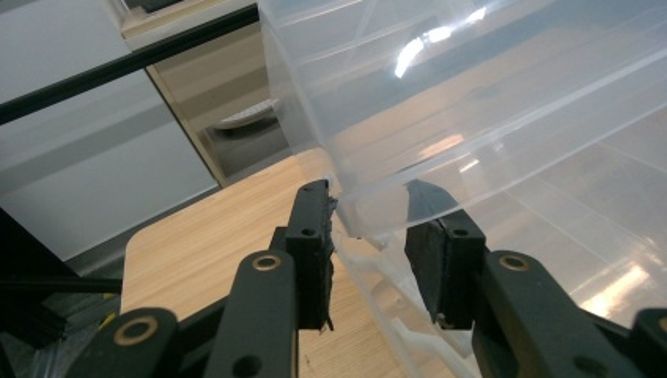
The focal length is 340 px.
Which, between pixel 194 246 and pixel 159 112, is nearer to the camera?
pixel 194 246

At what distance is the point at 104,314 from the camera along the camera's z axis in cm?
118.0

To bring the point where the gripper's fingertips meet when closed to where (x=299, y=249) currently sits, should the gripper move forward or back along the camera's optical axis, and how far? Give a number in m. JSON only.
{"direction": "back", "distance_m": 0.036}

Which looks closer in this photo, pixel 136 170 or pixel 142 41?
pixel 142 41

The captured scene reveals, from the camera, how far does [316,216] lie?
0.085 m

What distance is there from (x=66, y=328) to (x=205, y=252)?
3.819ft

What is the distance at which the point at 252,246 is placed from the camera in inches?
15.54

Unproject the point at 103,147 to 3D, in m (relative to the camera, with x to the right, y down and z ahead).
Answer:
(-0.825, -0.145, 1.216)

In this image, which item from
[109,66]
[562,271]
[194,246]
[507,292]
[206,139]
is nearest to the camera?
[507,292]

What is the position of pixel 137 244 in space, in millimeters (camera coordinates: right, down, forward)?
(-261, 77, 453)

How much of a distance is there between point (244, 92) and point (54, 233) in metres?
0.904

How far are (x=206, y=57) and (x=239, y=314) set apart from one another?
1372 mm

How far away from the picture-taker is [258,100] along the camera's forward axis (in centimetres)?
140.9

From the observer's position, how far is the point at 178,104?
1283 mm

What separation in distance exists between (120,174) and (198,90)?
434 mm

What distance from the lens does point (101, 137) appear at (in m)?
1.200

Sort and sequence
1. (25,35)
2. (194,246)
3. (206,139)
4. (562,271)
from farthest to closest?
(206,139)
(25,35)
(194,246)
(562,271)

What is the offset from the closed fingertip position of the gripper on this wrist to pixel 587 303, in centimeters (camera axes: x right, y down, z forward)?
(17.4, 7.7, 13.2)

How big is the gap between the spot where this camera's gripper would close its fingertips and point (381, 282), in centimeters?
21.8

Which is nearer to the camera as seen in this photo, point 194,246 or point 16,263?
point 194,246

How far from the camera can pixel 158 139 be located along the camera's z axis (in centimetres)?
128.1

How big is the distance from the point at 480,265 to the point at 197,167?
4.754 feet

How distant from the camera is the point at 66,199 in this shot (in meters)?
1.246

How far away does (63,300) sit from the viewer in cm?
128.1

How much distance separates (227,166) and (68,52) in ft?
2.550

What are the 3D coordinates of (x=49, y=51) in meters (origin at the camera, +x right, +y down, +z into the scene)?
(-0.870, -0.419, 1.039)

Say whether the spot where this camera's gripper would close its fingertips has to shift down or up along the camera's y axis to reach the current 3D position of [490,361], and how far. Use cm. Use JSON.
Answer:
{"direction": "down", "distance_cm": 2.7}
